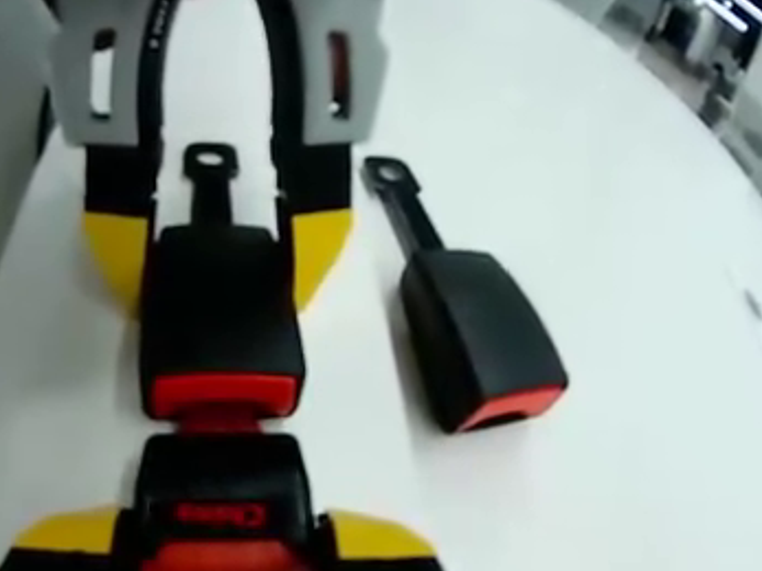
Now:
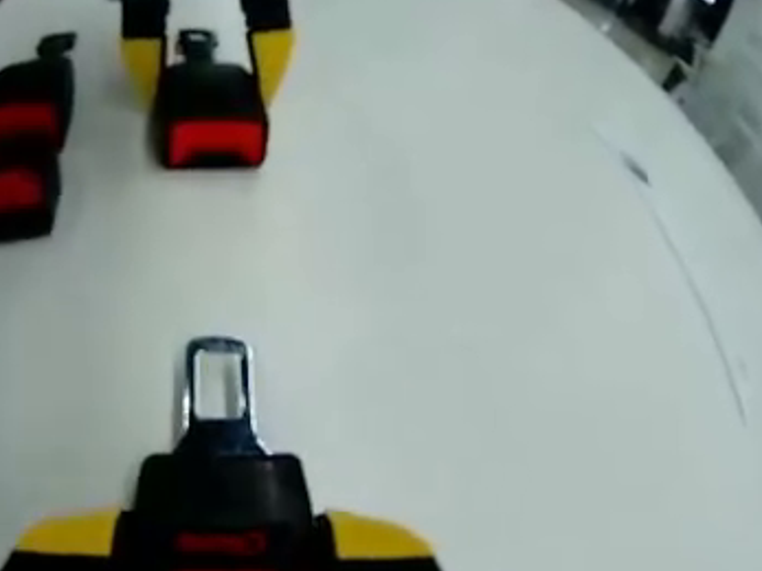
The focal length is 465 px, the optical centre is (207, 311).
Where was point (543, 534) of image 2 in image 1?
out of view
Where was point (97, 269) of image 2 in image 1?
out of view
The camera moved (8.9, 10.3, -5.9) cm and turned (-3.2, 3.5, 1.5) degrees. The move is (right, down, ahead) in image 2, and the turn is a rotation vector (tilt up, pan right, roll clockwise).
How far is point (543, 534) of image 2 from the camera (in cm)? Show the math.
In image 1: out of view, so can't triangulate
Depth by eye ≈ 13.0 cm
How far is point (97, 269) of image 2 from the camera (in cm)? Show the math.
In image 1: out of view, so can't triangulate
Depth by eye ≈ 18.2 cm
